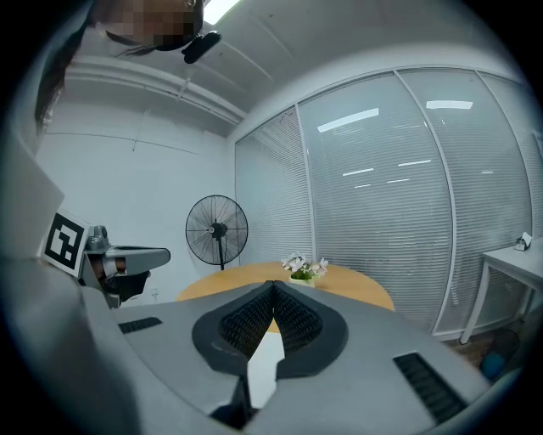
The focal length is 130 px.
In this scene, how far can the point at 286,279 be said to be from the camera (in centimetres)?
67.5

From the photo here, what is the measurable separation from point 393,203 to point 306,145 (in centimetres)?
88.4

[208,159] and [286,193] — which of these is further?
[208,159]

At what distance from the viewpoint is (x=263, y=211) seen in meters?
1.428

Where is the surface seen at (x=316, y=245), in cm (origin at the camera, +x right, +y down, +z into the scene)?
(35.4, 24.8, 104.8)

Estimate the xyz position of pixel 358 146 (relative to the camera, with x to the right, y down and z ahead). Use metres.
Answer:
(0.668, -0.560, 0.837)

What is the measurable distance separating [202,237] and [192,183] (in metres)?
0.757

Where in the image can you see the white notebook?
(265, 357)

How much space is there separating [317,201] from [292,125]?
88.6 cm

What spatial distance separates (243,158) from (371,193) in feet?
5.183

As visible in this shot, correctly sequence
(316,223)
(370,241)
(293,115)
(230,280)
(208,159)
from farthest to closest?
(208,159) > (293,115) > (316,223) > (370,241) > (230,280)

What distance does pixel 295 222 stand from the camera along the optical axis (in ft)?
3.876

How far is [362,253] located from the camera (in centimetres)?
83.1

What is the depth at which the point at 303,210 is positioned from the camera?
1.137 meters

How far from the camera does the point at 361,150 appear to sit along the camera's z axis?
0.828 m

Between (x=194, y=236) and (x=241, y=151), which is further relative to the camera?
(x=241, y=151)

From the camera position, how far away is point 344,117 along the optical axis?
87.6 centimetres

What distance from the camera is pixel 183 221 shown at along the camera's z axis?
1.364 metres
